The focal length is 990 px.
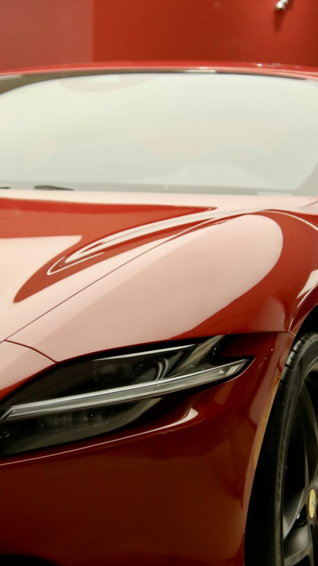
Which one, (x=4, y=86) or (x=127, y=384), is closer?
(x=127, y=384)

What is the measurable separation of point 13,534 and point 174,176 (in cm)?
109

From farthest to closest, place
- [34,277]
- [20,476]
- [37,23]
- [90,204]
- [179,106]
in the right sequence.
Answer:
[37,23] → [179,106] → [90,204] → [34,277] → [20,476]

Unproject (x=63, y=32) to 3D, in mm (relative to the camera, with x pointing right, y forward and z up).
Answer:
(-649, 6710, 1700)

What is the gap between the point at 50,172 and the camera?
2111 millimetres

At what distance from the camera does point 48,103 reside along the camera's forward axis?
92.4 inches

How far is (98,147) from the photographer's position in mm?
2158

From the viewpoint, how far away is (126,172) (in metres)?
2.07

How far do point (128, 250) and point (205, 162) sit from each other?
757mm

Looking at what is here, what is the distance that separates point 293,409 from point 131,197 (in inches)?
22.1

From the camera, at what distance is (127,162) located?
6.90ft

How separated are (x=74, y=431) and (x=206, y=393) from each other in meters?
0.18

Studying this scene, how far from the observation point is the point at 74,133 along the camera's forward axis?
221 centimetres

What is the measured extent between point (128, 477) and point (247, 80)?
1.40 meters

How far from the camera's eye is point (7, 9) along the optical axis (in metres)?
7.01

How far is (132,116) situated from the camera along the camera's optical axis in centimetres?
222

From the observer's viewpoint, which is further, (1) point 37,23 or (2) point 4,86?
(1) point 37,23

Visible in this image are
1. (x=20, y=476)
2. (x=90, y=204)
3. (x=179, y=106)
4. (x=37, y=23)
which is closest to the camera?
(x=20, y=476)

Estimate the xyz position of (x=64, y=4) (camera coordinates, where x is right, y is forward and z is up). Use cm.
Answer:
(-64, 668, 189)

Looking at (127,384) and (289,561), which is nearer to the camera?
(127,384)

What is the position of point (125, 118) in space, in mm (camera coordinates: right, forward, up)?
(-76, 2210, 367)

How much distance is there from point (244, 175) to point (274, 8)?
5956 millimetres

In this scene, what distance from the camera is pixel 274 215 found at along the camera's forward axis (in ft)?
5.19
